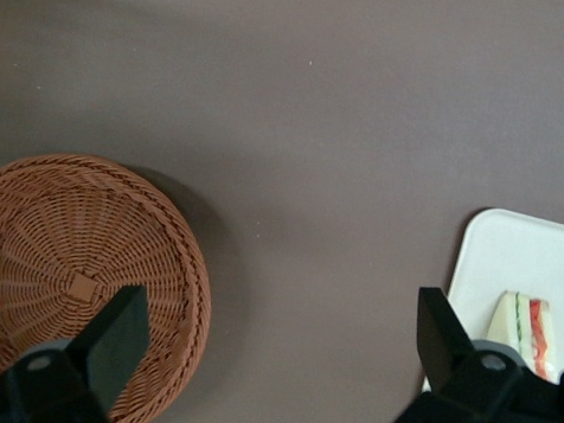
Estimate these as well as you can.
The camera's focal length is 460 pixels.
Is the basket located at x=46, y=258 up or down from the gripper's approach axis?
down

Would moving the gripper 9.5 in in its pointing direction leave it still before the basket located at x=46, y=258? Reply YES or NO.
YES.

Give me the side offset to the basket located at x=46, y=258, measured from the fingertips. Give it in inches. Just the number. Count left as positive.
+11.1

